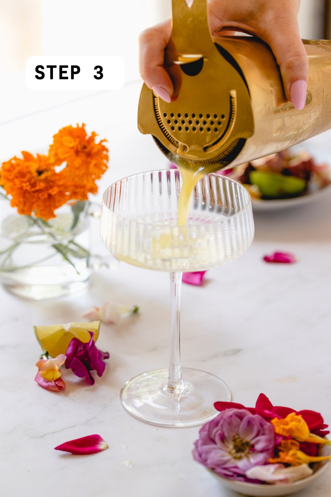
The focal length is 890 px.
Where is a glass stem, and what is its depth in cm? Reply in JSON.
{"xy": [175, 337], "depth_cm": 58.8}
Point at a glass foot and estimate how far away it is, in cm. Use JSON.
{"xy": [171, 404], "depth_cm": 59.3}
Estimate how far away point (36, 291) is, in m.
0.720
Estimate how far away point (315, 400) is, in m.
0.586
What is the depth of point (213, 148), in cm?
53.7
